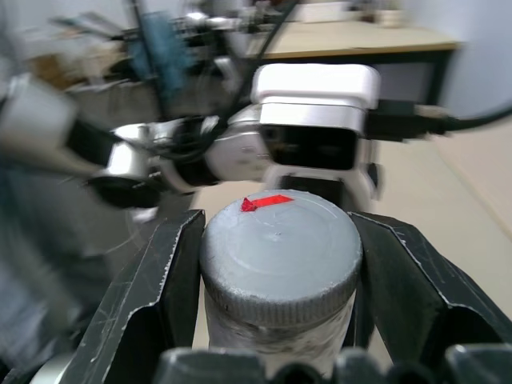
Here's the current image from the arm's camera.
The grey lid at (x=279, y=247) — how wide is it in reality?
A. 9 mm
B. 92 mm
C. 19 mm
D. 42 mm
D

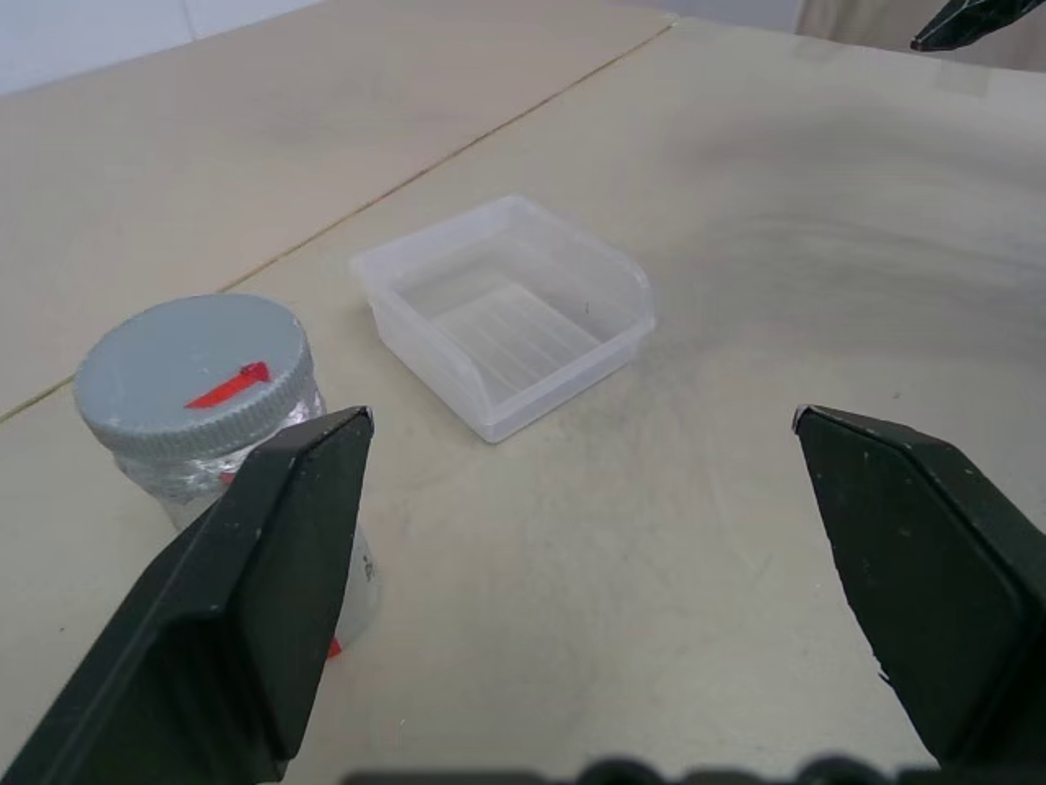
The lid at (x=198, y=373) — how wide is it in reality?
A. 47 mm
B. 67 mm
A

